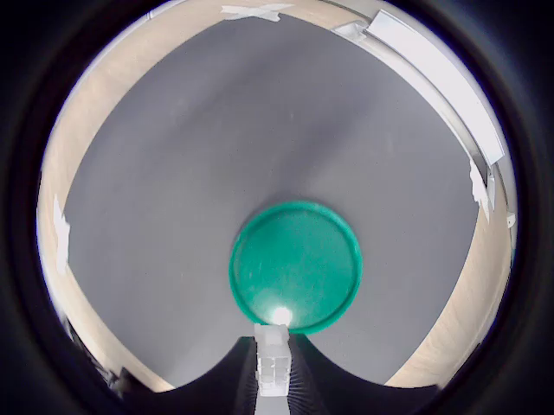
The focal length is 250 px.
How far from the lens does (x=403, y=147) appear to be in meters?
0.172

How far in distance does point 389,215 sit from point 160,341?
204 mm

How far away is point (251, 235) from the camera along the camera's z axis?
0.153 m

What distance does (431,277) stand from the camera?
0.540ft

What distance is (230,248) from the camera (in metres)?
0.153

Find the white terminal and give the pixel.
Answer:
(273, 360)

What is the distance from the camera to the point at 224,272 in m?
0.151

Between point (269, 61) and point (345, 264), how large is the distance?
0.572 ft

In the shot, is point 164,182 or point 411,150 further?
point 411,150

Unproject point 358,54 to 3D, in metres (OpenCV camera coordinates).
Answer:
(0.084, -0.171, 0.181)

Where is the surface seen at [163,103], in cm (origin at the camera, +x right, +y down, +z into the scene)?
(-9.7, -9.3, 15.8)

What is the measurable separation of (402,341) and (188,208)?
0.209 m

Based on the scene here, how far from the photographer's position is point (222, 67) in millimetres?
165

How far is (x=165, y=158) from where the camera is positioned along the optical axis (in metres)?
0.154

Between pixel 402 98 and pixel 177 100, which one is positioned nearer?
pixel 177 100

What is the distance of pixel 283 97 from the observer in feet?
0.545
